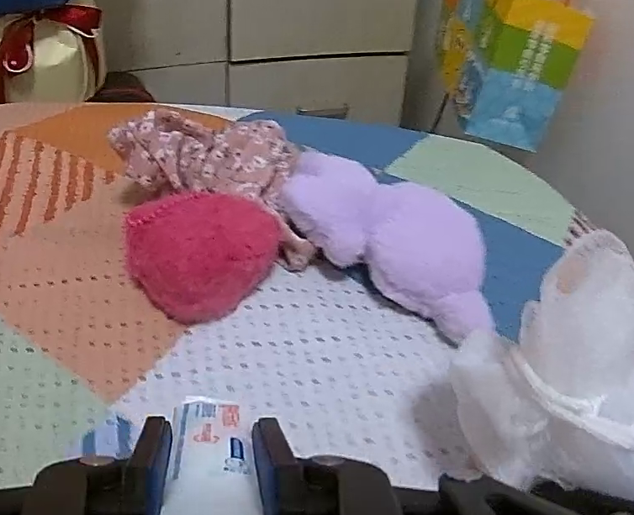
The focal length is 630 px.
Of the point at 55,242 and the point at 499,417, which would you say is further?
the point at 55,242

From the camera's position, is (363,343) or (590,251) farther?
(363,343)

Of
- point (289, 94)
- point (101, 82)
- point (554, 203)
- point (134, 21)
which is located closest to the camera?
point (554, 203)

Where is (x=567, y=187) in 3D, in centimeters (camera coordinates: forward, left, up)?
(76.0, -32.5, 9.0)

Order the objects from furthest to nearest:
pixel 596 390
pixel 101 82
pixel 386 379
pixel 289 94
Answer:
1. pixel 289 94
2. pixel 101 82
3. pixel 386 379
4. pixel 596 390

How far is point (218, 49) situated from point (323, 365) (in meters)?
0.824

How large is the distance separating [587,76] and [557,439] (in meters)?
0.657

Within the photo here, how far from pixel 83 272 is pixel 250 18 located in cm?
78.4

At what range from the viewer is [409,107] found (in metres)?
1.201

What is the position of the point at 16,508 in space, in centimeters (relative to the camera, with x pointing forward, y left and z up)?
(8.3, 4.5, -3.9)

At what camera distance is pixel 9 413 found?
0.206 m

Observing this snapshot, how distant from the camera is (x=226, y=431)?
0.129 metres

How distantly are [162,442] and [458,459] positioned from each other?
13.1 centimetres

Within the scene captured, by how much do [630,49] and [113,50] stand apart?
724mm

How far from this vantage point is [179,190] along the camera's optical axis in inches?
10.81

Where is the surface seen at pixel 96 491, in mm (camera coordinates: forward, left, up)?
(94, 35, -39)

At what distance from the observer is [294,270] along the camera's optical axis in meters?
0.283

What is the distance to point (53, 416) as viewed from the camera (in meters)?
0.209

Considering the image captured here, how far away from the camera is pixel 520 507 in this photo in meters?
0.086

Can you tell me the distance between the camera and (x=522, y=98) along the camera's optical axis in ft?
2.294

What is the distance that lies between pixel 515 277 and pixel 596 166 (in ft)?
1.529

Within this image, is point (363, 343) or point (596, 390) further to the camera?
point (363, 343)

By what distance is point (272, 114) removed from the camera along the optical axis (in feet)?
1.508
